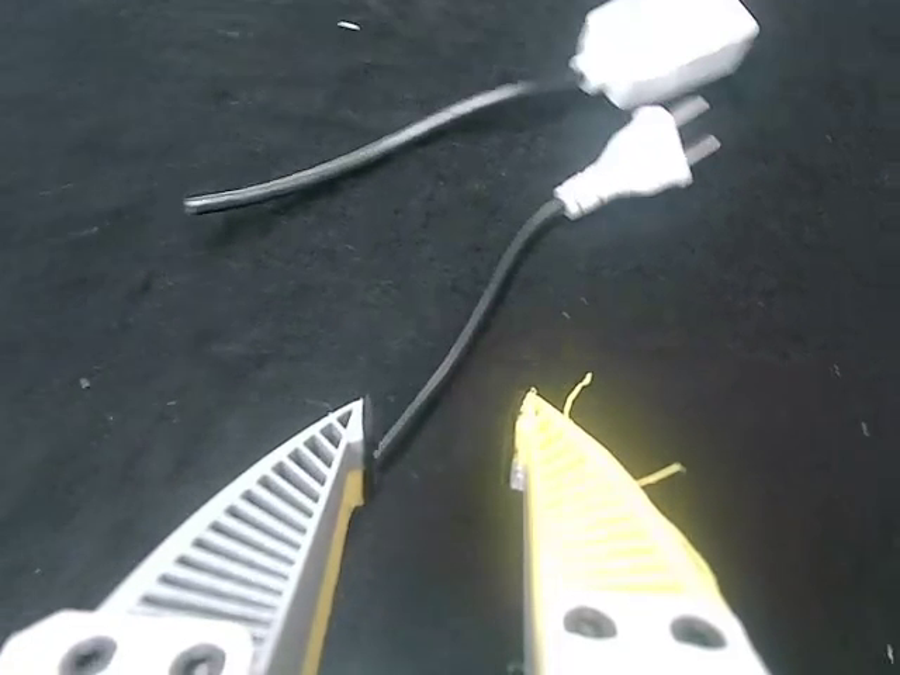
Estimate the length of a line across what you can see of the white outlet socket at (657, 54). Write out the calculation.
Real size ≈ 5.6 cm
Opposite edges: (575, 54), (746, 54)
Apparent size = 746 - 575 = 171 px
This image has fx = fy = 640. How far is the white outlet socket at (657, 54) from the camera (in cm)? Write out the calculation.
Distance = focal length * real size / apparent size = 640 * 5.6 / 171 = 21.0 cm
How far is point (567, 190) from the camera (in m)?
0.188
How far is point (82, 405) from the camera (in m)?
0.162
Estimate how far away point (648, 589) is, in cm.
8.1
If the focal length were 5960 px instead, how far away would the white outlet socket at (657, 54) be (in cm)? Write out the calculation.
Distance = focal length * real size / apparent size = 5960 * 5.6 / 171 = 195.2 cm
